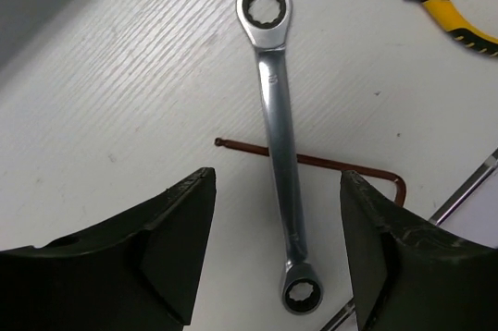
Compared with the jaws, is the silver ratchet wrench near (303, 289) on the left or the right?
Easy: right.
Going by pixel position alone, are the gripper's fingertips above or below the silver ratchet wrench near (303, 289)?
In the photo, the gripper's fingertips are above the silver ratchet wrench near (303, 289).
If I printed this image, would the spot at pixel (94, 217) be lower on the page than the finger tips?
Yes.
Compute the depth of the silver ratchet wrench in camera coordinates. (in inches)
It's 10.6 in away.
